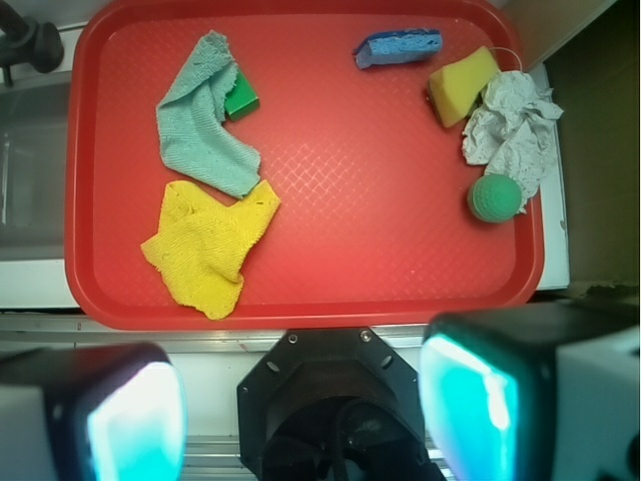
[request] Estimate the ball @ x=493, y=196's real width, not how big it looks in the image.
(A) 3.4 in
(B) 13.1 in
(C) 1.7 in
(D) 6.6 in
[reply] C
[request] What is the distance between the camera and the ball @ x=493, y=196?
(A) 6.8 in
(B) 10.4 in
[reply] B
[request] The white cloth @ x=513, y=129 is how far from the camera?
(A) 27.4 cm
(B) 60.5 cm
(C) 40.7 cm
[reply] A
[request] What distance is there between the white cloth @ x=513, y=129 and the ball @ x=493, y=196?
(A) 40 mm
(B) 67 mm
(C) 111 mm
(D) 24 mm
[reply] B
